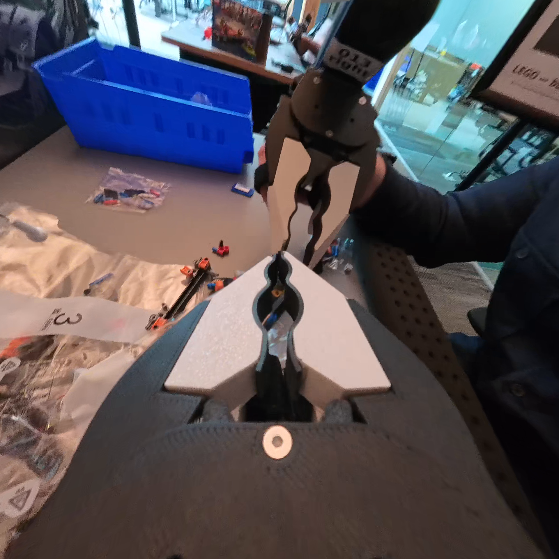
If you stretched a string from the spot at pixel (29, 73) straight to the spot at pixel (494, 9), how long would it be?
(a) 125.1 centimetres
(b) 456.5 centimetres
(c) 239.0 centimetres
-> (b) 456.5 centimetres
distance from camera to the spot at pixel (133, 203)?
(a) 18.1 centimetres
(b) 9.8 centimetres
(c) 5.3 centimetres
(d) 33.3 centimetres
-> (d) 33.3 centimetres
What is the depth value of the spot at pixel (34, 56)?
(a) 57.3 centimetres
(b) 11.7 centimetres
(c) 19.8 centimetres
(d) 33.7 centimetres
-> (d) 33.7 centimetres
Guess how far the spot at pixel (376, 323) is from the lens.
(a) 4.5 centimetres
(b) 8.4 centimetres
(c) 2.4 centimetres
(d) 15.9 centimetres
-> (b) 8.4 centimetres
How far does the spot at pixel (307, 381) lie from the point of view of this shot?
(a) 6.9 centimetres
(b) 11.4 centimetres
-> (a) 6.9 centimetres
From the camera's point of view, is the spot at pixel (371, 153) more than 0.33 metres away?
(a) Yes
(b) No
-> (b) No
